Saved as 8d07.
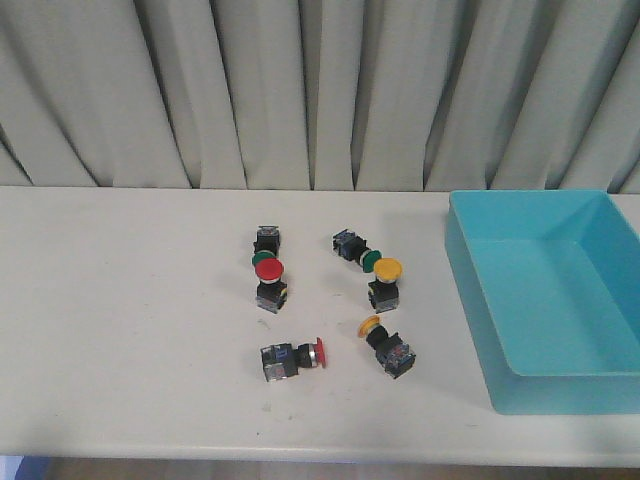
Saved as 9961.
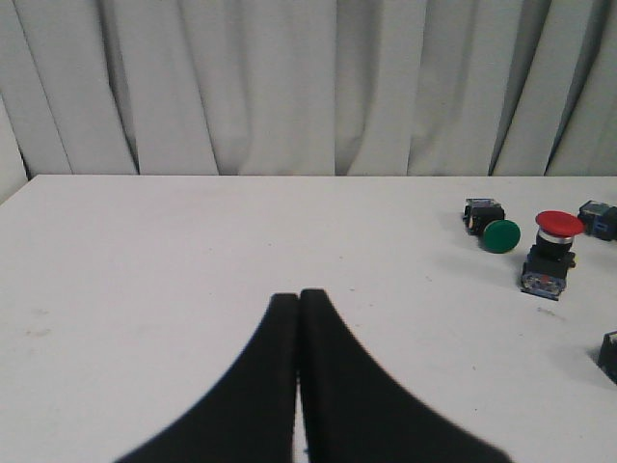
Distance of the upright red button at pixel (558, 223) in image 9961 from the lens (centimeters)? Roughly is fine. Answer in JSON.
{"answer_cm": 45}
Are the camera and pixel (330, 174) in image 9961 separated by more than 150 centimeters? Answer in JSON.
{"answer": false}
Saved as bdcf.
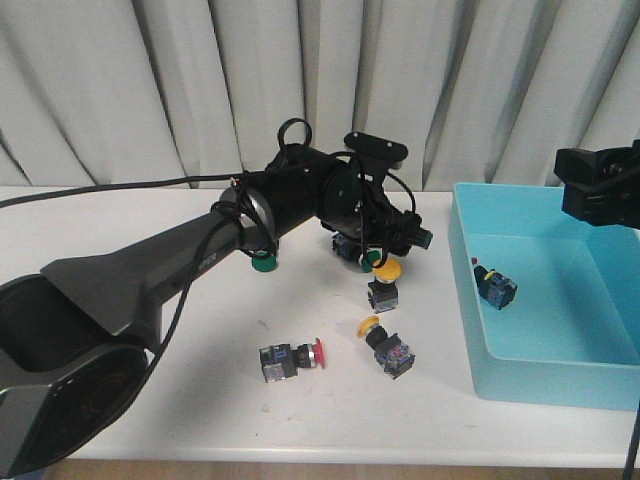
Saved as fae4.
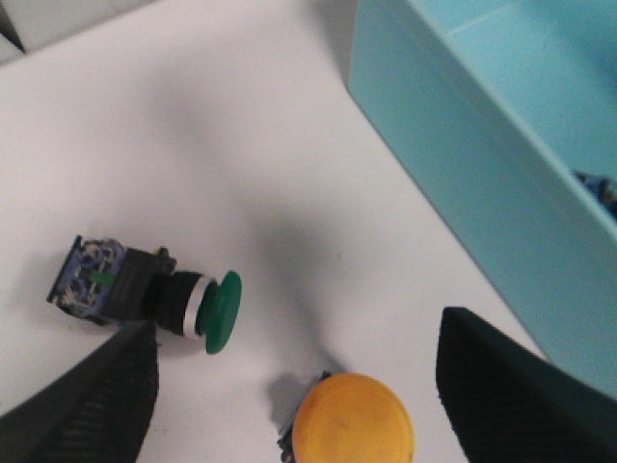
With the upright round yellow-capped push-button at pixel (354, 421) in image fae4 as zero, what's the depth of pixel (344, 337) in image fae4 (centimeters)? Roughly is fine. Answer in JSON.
{"answer_cm": 9}
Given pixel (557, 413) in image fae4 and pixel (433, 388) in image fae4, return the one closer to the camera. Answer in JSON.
{"answer": "pixel (557, 413) in image fae4"}
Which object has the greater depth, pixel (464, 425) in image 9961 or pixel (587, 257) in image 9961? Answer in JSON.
{"answer": "pixel (587, 257) in image 9961"}
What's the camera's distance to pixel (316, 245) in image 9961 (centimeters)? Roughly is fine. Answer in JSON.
{"answer_cm": 57}
